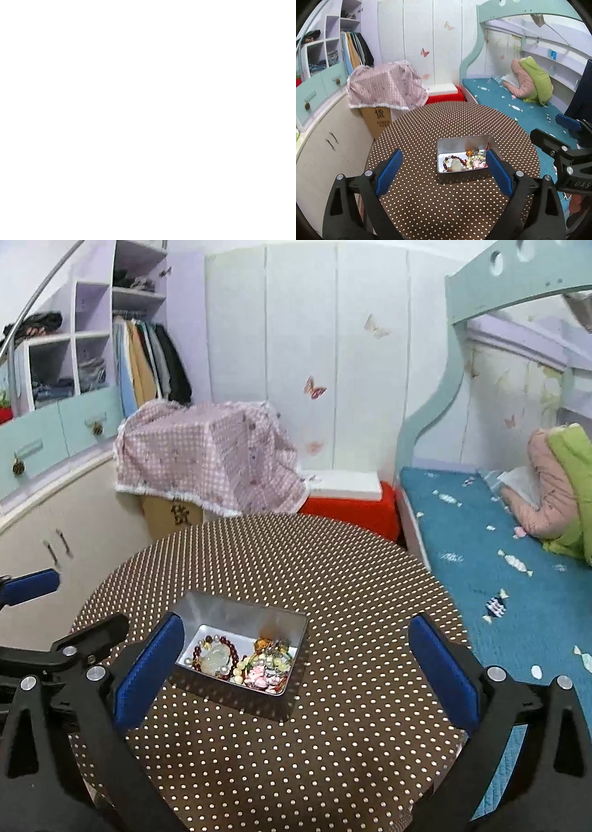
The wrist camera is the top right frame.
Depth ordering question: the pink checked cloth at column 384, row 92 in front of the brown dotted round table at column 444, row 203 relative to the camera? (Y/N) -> N
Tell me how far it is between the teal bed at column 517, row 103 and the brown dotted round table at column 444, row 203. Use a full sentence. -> The vector from the teal bed at column 517, row 103 to the brown dotted round table at column 444, row 203 has a length of 49.6 inches.
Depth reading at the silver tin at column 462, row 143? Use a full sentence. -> The range from the camera to the silver tin at column 462, row 143 is 11.3 inches.
